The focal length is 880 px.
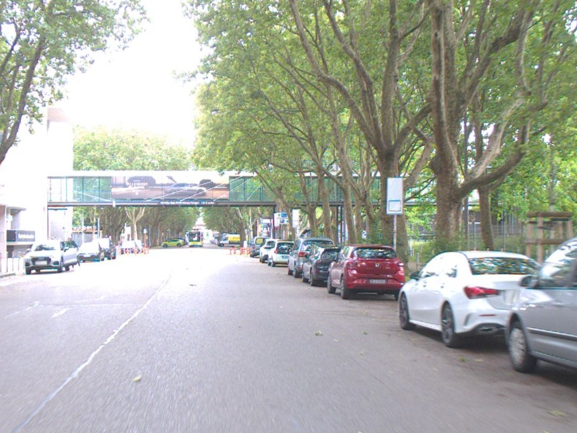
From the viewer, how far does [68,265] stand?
44.3 metres

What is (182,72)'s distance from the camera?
42604mm

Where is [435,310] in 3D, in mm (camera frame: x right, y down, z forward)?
(2405, 1470, 14561)

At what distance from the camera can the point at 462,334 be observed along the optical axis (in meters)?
13.4

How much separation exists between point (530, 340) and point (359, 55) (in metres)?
28.1

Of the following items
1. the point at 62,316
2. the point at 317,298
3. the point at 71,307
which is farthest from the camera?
the point at 317,298

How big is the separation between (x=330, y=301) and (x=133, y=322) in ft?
26.0

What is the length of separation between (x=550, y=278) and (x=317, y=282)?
2077 centimetres

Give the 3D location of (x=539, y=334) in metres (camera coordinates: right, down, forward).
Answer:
(2.96, 1.33, 10.53)

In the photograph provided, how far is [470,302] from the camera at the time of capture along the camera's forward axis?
13.1 m

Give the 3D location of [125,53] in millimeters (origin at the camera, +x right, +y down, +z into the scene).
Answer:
(-8055, -7676, 43139)

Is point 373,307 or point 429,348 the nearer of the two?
point 429,348

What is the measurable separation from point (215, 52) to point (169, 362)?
34030 mm

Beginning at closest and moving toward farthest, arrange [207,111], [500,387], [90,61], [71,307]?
1. [500,387]
2. [71,307]
3. [90,61]
4. [207,111]

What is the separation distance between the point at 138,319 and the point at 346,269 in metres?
9.00

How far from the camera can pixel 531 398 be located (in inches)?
360

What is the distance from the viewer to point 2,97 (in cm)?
4518

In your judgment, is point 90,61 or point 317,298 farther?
point 90,61

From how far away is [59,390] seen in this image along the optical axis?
346 inches

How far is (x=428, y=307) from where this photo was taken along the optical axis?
1490 cm

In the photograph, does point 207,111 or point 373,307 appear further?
point 207,111

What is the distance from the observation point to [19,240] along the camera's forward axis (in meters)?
74.1

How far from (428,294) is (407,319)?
155 cm
